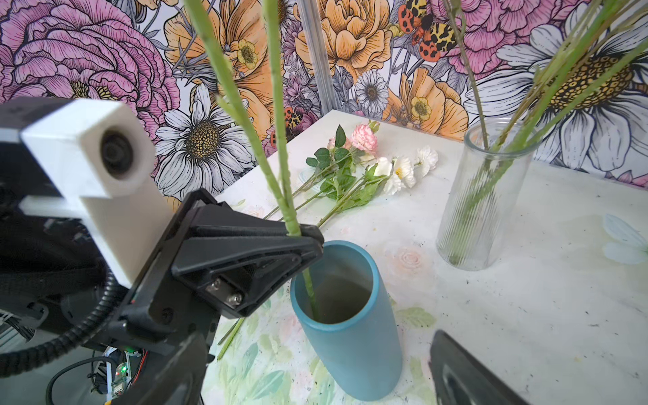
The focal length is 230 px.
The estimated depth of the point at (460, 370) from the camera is 7.2 centimetres.
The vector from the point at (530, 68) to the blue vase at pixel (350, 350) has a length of 54.1 centimetres.
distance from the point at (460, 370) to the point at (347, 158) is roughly 53.6 centimetres
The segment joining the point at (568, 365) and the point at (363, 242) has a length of 29.5 centimetres.
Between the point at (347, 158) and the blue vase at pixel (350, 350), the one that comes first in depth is the blue vase at pixel (350, 350).
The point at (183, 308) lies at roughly 12.4 centimetres from the camera.
